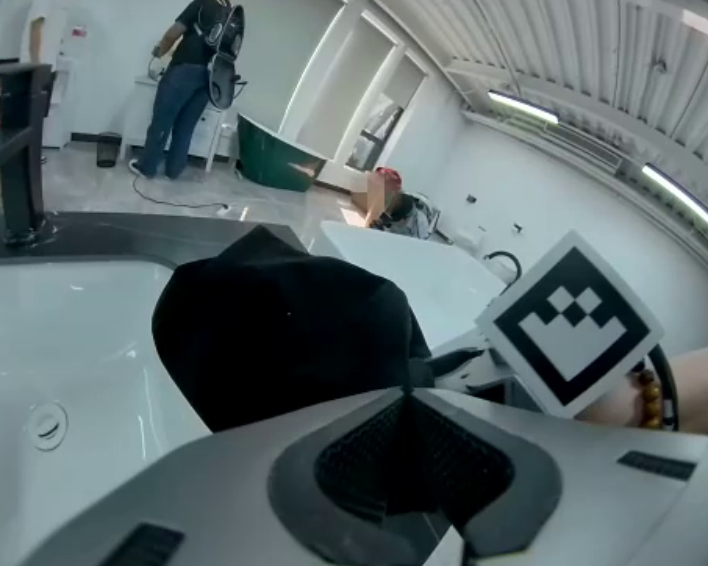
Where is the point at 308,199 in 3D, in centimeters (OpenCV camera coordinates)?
(-63.4, -111.9, 313.5)

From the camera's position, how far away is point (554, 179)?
117.05 inches

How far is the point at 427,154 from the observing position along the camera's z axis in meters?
4.343

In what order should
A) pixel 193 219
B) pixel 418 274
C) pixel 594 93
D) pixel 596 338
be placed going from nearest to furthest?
pixel 596 338
pixel 193 219
pixel 418 274
pixel 594 93

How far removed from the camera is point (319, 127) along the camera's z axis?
3.267 meters

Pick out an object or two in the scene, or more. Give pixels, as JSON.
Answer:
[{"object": "bag", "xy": [283, 336]}]

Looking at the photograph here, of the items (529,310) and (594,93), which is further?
(594,93)

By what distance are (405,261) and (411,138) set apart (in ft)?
13.169

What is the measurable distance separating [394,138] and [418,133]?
1.696 feet

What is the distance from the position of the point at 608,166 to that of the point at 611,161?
100 mm

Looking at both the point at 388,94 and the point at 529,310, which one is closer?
the point at 529,310

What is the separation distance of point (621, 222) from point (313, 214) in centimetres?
469.3

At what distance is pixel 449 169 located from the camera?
4558mm

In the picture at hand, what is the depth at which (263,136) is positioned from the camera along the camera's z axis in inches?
93.89

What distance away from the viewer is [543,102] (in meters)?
2.268

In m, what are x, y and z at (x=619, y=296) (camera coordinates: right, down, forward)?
(0.104, 0.006, 0.057)

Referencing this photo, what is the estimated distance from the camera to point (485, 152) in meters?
3.895

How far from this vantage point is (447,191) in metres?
4.647
